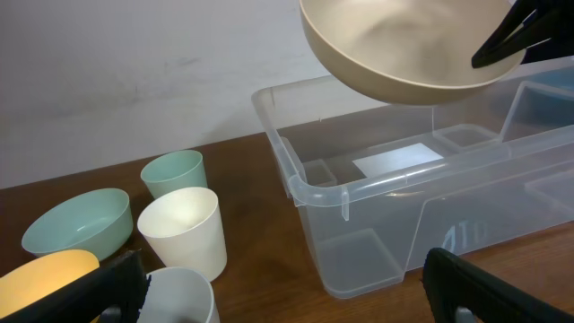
[request] The yellow bowl at column 50, row 272 stays put; if you carried the container at column 411, row 178 there, would you move it right or left across the image?
[reply] Left
[request] Moving the blue bowl at column 88, row 224 toward the container at column 411, row 178: is that a move to the left or to the right in this view?
[reply] Right
[request] The yellow bowl at column 50, row 272 doesn't move. Which direction in the frame, up or down, does the container at column 411, row 178 have to travel to reach it?
[reply] Down
